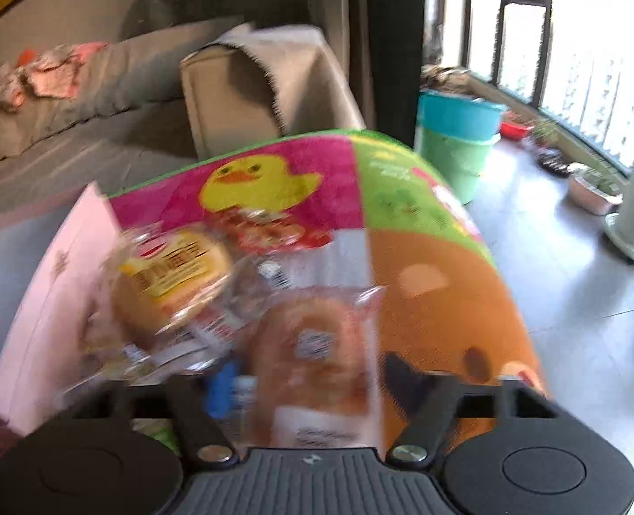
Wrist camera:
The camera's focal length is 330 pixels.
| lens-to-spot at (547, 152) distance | 1.68 m |
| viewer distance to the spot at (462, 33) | 2.73 m |
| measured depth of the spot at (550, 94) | 1.85 m |
